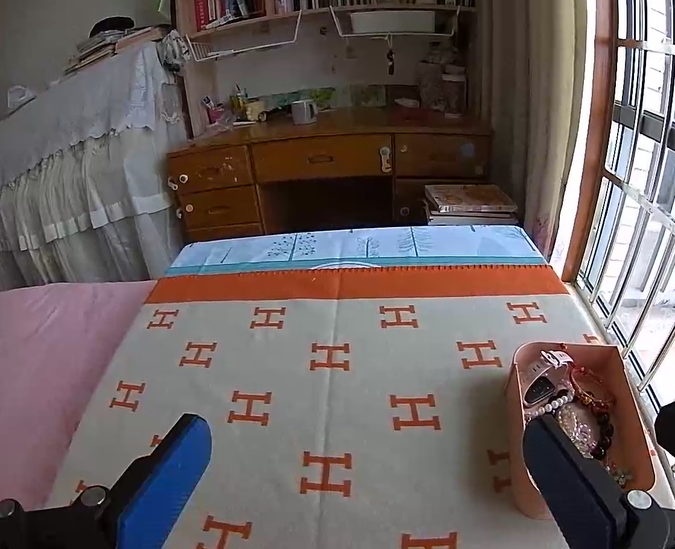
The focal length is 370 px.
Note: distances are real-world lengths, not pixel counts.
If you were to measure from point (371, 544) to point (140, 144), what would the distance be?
1.51 m

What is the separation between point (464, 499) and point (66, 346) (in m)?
0.85

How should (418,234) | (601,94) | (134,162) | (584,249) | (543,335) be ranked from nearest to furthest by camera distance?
(543,335), (418,234), (601,94), (584,249), (134,162)

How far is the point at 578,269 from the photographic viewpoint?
1.02 metres

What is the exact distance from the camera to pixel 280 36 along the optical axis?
4.284 ft

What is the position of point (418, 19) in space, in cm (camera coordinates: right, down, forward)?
(27.4, -95.3, 111.2)

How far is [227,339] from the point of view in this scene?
46.8 centimetres

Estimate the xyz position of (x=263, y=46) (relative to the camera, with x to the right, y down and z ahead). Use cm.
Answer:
(-29.8, -89.4, 123.7)

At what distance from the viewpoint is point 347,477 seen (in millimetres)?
294

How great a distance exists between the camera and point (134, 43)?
1190mm

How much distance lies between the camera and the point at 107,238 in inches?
53.23

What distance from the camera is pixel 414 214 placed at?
1312 millimetres

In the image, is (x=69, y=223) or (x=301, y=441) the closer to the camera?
(x=301, y=441)

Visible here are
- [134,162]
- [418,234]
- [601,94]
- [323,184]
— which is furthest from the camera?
[323,184]

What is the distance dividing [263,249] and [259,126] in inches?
37.41

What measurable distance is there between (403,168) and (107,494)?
4.149ft

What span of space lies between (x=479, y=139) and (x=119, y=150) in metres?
1.33

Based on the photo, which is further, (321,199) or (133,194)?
(321,199)

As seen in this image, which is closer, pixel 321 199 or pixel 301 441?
pixel 301 441

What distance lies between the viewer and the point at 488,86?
1.17 m

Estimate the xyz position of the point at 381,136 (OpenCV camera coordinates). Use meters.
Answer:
(0.140, -0.464, 1.176)

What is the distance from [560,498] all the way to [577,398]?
321 mm

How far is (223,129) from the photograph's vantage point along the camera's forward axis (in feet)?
4.78
